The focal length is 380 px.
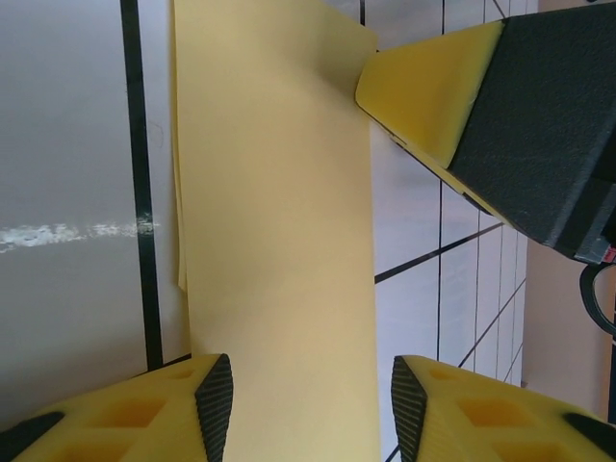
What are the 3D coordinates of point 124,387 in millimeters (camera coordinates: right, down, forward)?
(-35, 30, 72)

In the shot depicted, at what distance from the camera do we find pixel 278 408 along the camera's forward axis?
12.5cm

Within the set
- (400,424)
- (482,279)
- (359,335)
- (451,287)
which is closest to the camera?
(400,424)

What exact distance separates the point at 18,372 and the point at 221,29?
0.292 feet

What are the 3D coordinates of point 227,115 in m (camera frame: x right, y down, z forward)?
(-0.021, -0.031, 0.102)

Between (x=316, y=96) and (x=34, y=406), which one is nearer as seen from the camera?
(x=34, y=406)

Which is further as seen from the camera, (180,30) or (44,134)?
(180,30)

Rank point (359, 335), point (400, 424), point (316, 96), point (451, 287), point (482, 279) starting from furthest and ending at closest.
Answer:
point (482, 279)
point (451, 287)
point (359, 335)
point (316, 96)
point (400, 424)

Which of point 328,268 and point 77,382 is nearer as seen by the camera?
point 77,382

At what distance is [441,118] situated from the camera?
0.311ft

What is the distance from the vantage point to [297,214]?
5.02 inches

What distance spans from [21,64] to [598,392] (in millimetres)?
785

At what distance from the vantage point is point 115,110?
3.08 inches

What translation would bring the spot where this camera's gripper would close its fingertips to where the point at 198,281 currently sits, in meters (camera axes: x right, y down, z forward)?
(-0.029, -0.022, 0.003)

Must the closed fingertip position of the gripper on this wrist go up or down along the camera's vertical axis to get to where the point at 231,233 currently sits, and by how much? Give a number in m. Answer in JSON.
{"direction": "up", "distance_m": 0.034}

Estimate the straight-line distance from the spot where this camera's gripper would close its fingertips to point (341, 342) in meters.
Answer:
0.063

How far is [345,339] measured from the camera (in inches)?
6.15

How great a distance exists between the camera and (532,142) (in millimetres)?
91

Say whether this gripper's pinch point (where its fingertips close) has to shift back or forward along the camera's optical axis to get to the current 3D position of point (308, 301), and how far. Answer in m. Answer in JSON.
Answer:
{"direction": "forward", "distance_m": 0.042}

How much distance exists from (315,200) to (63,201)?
0.264 ft

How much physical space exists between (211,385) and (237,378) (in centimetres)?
3.4

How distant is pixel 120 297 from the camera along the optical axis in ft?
0.267

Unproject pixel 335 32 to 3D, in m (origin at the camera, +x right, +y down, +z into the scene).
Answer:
(0.011, -0.074, 0.138)

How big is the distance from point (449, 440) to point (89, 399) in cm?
6.2

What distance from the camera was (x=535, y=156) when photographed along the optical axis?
0.302ft

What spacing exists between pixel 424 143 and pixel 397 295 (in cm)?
11.4

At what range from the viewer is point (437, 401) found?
0.067 meters
